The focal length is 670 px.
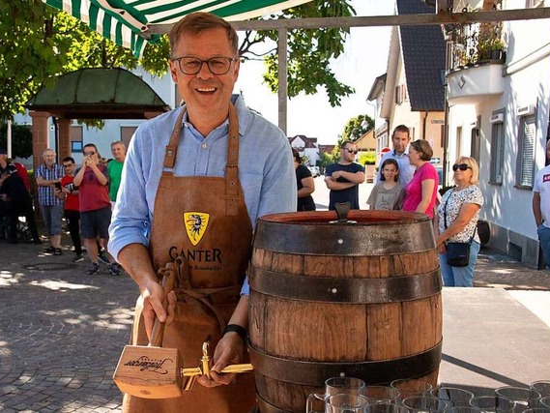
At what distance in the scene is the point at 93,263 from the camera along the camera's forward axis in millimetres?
9517

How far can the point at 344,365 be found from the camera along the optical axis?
1534 millimetres

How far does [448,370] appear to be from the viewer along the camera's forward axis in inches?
100.0

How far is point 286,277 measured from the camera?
1612mm

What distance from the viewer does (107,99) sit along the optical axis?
44.5 ft

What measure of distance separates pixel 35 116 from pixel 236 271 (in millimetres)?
13999

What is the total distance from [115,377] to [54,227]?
415 inches

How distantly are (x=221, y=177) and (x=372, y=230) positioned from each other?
734 millimetres

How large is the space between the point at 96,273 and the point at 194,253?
776 centimetres

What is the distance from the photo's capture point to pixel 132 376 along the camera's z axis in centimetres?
165

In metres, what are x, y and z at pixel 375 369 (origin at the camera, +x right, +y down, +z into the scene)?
(0.23, 0.38, 1.54)

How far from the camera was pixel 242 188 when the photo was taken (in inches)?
84.1

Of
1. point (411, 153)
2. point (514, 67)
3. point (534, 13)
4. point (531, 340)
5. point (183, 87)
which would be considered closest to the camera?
point (183, 87)

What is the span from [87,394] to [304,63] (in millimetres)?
11561

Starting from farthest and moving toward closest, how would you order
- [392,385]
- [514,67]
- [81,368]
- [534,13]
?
[514,67] > [81,368] > [534,13] > [392,385]

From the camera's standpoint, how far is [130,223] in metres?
2.23

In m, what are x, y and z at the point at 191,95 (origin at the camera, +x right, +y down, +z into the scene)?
(-0.27, -0.36, 2.14)

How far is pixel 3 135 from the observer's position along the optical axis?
38749mm

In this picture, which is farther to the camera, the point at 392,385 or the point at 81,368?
the point at 81,368

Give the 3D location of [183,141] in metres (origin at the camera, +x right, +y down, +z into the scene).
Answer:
(-0.31, -0.22, 2.22)

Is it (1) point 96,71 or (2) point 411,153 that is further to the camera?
(1) point 96,71

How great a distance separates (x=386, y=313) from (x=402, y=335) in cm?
7

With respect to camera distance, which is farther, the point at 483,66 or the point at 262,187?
the point at 483,66
